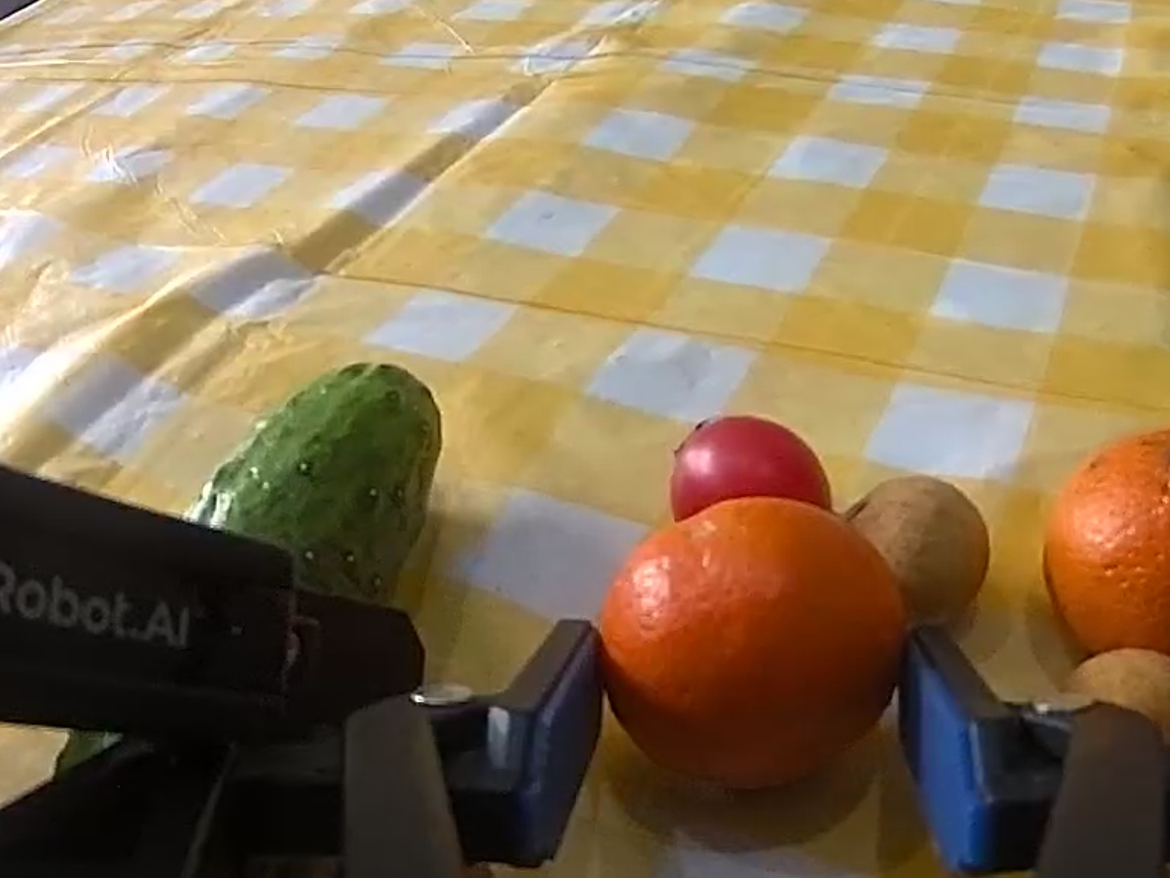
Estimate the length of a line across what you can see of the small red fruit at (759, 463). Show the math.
Real size ≈ 2.5 cm
Endpoints: (673, 470), (817, 459)
Apparent size = sqrt((817 - 673)^2 + (470 - 459)^2) = 144 px
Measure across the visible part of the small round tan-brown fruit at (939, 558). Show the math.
Real size ≈ 2.5 cm
Endpoints: (890, 480), (969, 606)
Apparent size = sqrt((969 - 890)^2 + (606 - 480)^2) = 149 px
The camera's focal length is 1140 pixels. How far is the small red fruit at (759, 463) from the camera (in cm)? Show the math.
Depth = focal length * real size / apparent size = 1140 * 2.5 / 144 = 19.8 cm
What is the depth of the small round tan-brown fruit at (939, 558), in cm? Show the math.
Depth = focal length * real size / apparent size = 1140 * 2.5 / 149 = 19.1 cm
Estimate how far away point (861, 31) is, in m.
0.419
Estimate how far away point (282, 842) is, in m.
0.084
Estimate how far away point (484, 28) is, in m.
0.451
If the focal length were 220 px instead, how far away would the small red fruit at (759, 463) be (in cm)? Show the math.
Depth = focal length * real size / apparent size = 220 * 2.5 / 144 = 3.8 cm
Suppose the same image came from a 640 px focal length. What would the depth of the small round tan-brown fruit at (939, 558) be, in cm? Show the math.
Depth = focal length * real size / apparent size = 640 * 2.5 / 149 = 10.7 cm
